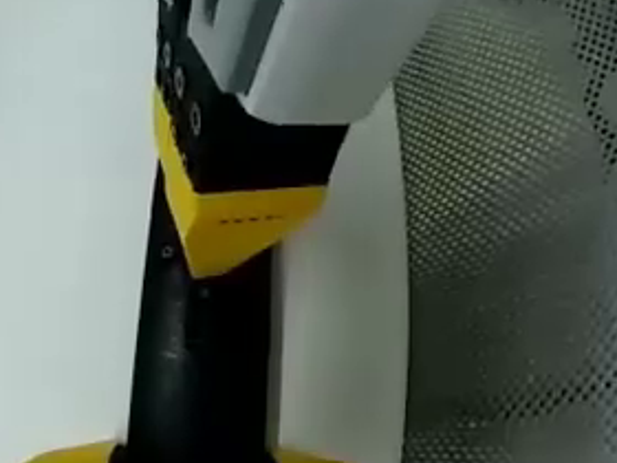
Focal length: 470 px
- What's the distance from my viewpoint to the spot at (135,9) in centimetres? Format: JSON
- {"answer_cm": 18.1}
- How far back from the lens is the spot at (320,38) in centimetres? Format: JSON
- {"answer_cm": 5.2}
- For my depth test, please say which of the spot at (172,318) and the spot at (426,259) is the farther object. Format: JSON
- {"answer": "spot at (426,259)"}
